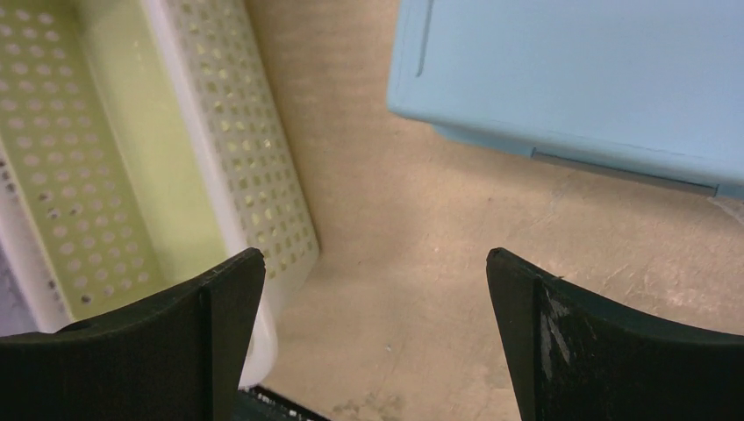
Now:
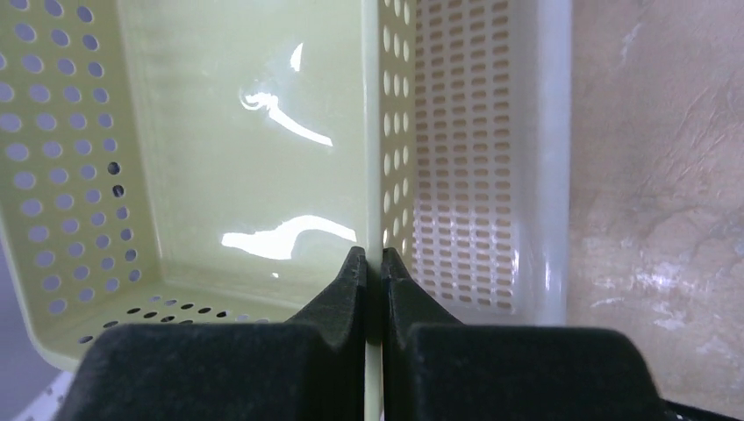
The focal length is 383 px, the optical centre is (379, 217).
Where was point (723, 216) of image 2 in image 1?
hidden
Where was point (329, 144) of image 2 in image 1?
hidden
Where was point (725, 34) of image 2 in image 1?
[649, 217]
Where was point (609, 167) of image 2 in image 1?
hidden
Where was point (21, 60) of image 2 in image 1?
out of view
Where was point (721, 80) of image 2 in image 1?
[640, 261]
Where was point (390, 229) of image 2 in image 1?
moved
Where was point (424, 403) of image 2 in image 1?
on the gripper
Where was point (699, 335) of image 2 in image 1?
out of view
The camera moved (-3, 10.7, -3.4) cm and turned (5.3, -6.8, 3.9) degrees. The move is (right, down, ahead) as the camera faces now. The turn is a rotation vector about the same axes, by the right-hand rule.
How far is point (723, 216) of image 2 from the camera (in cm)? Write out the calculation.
In image 1: hidden, so can't triangulate
Depth by eye ≈ 22.3 cm
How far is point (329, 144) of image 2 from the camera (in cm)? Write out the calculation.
In image 1: hidden, so can't triangulate
Depth by eye ≈ 20.3 cm
